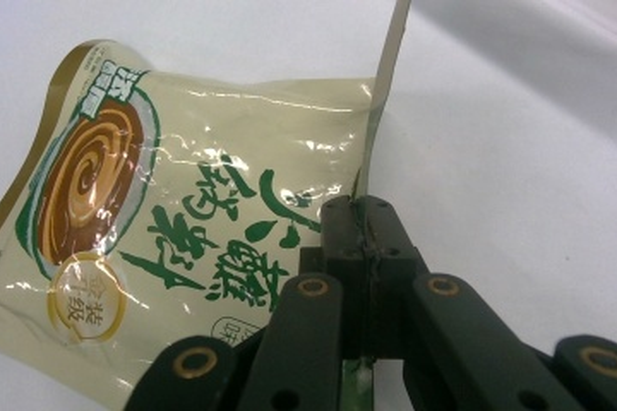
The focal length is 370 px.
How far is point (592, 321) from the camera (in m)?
0.105
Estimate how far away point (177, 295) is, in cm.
11.7
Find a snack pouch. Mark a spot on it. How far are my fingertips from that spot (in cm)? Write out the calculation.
Where the fingertips would meet: pixel (351, 226), depth ≈ 11.2 cm
Snack pouch: pixel (131, 252), depth ≈ 12.1 cm
Forward = object depth − fingertip depth = 12.1 − 11.2 = 0.9 cm
Right of the fingertips ≈ -7.1 cm
Down from the fingertips ≈ 0.9 cm
Distance = √(forward² + right² + down²) = √(0.9² + (-7.1)² + 0.9²) = 7.2 cm
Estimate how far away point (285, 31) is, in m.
0.156
